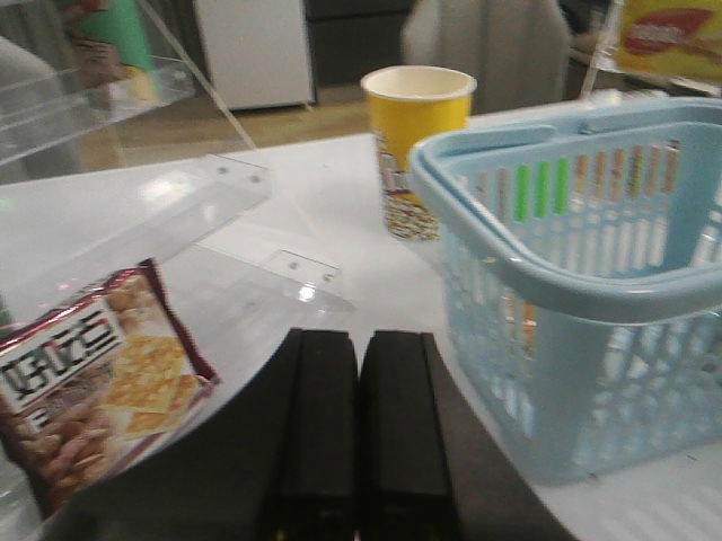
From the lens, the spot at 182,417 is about 42.6 centimeters away.
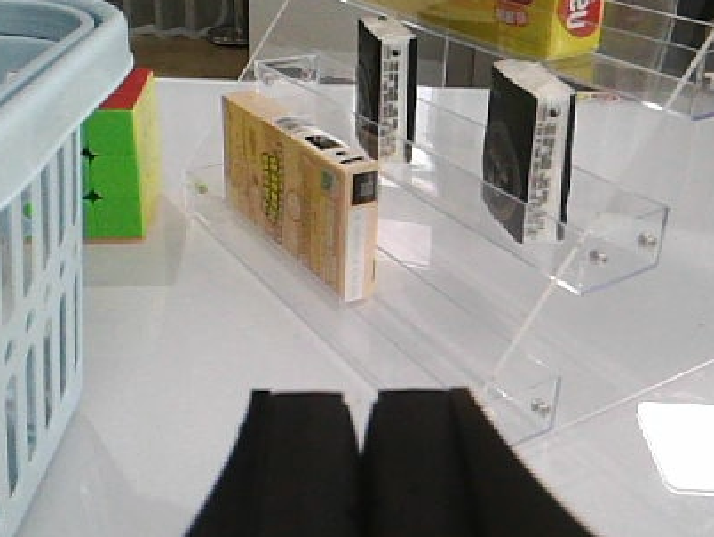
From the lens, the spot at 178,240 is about 57.3 centimeters away.
